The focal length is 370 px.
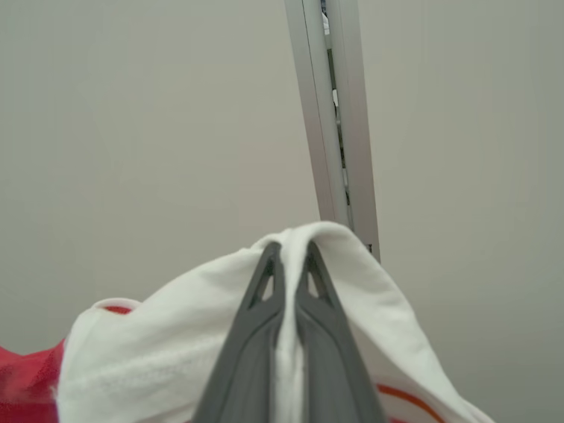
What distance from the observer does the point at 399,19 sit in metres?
0.364

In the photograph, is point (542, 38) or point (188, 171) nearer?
point (542, 38)

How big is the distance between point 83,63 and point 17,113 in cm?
15.3

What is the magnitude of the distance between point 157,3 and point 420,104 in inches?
12.82

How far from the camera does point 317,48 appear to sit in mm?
399

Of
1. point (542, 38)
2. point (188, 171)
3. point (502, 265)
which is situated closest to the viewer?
point (542, 38)

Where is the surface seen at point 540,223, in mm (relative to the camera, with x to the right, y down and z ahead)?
(285, 14, 401)

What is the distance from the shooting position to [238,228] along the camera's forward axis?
0.506 m

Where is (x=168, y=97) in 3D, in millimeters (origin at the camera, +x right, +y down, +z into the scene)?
(-145, -145, 458)

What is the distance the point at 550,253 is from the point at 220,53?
17.46 inches

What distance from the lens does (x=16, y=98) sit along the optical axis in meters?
0.520

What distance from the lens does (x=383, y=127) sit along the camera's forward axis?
1.342 ft

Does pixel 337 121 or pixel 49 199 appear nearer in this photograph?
pixel 337 121

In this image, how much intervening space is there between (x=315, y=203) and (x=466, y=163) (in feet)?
0.589

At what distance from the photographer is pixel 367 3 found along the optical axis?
1.204 feet

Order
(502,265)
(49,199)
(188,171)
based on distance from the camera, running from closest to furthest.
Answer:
(502,265)
(188,171)
(49,199)

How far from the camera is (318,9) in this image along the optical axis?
0.384m

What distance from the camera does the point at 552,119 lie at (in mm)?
358

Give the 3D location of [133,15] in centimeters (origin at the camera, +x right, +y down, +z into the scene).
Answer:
(-18.2, -23.9, 43.0)

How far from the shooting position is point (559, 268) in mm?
414

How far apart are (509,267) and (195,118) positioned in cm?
42.1

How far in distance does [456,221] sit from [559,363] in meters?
0.233

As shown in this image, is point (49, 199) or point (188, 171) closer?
point (188, 171)
